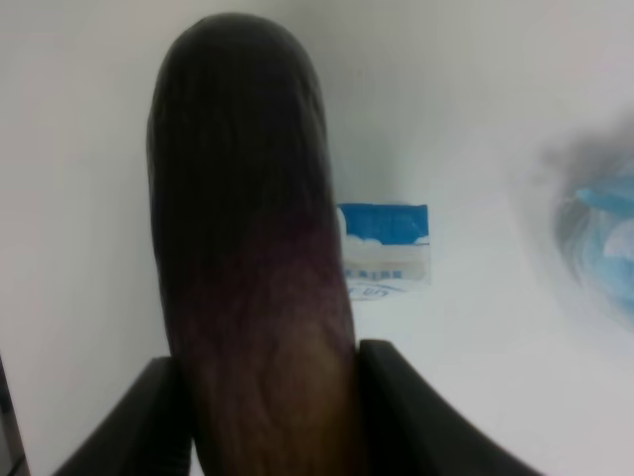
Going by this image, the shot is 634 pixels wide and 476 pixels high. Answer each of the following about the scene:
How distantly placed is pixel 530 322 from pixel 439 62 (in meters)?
0.183

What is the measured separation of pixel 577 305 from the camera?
404 millimetres

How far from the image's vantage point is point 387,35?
41.1 cm

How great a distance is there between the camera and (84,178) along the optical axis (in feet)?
1.230

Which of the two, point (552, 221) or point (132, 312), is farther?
point (552, 221)

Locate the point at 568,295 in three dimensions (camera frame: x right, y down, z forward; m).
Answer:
(0.162, 0.029, 0.404)

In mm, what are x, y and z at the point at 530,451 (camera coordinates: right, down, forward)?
(131, 127, 387)

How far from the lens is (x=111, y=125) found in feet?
1.249

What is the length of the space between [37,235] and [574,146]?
0.351 m

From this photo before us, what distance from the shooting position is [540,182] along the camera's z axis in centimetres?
41.2

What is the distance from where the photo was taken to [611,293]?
368 millimetres

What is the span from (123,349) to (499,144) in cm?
27.6

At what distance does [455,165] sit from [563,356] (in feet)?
0.469

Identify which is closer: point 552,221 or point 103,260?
point 103,260

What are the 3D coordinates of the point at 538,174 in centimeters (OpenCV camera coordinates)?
(14.5, -5.2, 41.2)

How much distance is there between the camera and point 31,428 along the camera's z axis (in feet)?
1.156

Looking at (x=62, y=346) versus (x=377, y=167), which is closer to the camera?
(x=62, y=346)

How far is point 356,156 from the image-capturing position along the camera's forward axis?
39.8cm

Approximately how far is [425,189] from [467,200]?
2.9 centimetres

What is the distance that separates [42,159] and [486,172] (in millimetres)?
283

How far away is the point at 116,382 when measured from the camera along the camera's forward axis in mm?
362
